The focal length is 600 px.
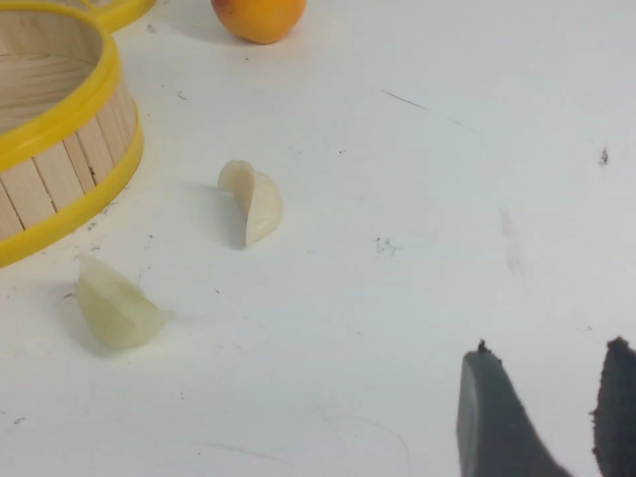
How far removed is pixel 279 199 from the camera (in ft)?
1.102

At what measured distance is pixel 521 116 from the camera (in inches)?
15.85

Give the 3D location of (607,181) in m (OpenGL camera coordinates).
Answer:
(0.165, 0.032, -0.346)

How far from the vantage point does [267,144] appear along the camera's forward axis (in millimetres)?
396

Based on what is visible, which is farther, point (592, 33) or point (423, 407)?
point (592, 33)

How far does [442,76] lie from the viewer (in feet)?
1.476

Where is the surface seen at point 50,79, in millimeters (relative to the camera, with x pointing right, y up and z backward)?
(-184, 109, -415)

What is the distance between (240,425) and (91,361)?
0.080m

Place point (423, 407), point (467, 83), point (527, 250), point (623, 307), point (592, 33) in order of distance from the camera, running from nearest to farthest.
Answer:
point (423, 407), point (623, 307), point (527, 250), point (467, 83), point (592, 33)

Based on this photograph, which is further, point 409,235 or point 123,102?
point 123,102

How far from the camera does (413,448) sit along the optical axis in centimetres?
23.2

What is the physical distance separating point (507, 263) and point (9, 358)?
242 mm

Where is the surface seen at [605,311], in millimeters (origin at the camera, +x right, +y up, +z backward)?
(131, -34, -276)

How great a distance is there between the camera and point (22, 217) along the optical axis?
31.4 cm

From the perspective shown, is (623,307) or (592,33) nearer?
(623,307)

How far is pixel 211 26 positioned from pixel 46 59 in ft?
0.517

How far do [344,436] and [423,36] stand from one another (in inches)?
14.50

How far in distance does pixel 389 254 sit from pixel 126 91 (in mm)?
197

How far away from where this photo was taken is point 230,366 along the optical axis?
265 mm

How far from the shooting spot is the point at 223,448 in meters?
0.236

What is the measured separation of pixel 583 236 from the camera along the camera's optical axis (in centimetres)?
31.4

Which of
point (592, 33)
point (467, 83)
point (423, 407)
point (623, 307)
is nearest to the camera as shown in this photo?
point (423, 407)

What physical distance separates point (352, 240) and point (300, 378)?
3.55 inches
